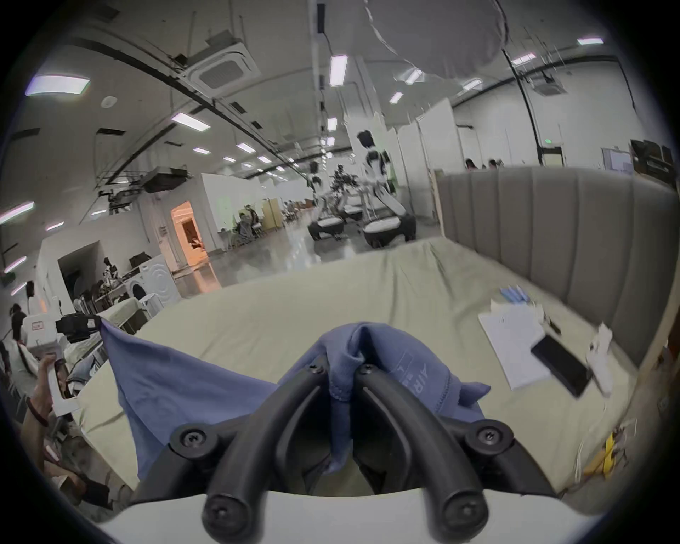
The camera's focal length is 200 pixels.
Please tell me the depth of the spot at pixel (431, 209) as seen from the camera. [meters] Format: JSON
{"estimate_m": 3.26}
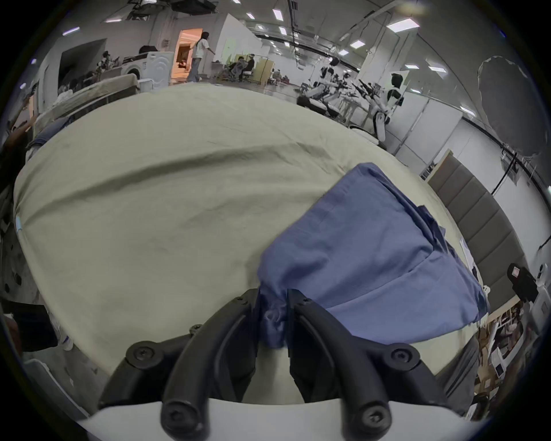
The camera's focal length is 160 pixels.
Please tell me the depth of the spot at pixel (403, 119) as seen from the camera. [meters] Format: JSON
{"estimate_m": 2.44}
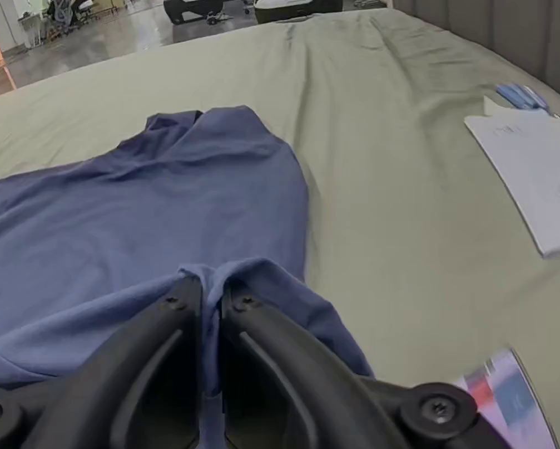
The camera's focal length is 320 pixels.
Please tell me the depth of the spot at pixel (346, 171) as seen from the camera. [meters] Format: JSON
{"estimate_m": 0.34}
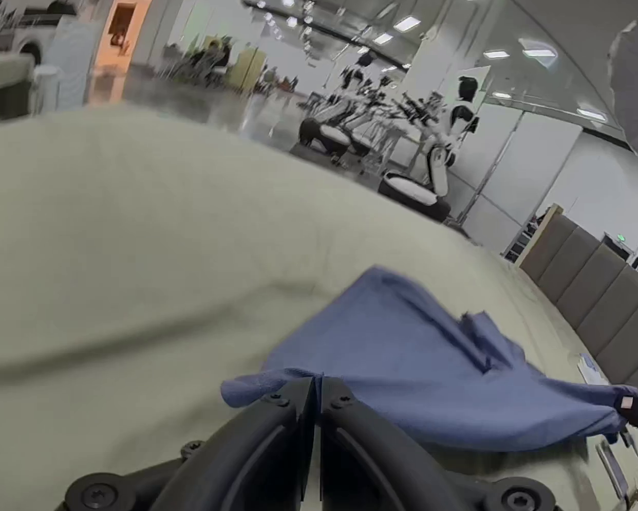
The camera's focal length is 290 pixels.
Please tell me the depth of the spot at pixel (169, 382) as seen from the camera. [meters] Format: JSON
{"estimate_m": 0.20}
